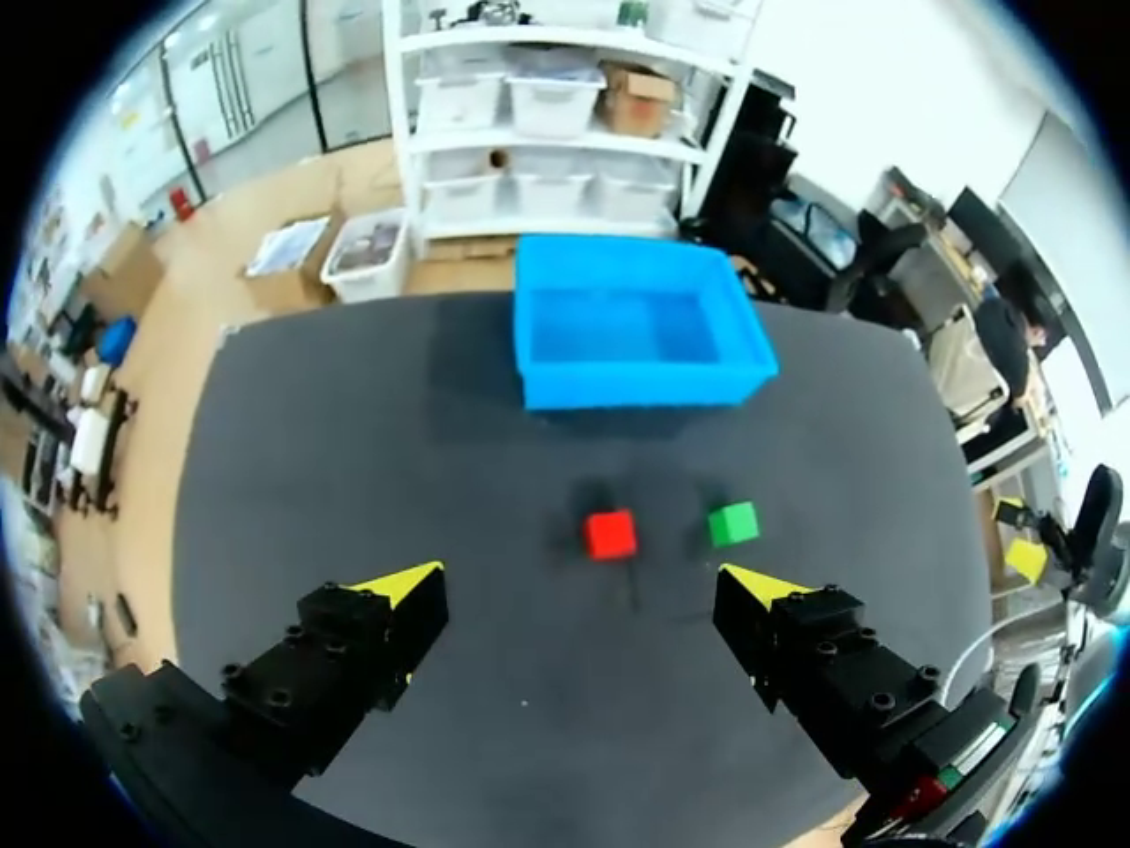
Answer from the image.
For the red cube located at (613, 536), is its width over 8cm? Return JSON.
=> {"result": false}
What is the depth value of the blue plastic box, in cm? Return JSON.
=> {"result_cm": 29.7}
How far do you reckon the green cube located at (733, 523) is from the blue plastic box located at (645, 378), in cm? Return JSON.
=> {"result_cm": 13.9}
